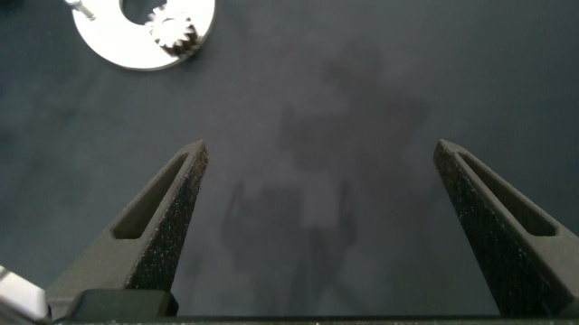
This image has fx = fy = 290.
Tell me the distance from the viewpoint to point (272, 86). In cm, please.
30.6 cm

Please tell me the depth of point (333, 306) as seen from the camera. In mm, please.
291 mm

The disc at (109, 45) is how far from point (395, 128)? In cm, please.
30.5 cm

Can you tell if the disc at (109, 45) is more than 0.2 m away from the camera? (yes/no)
Yes

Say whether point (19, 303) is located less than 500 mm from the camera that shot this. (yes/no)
Yes

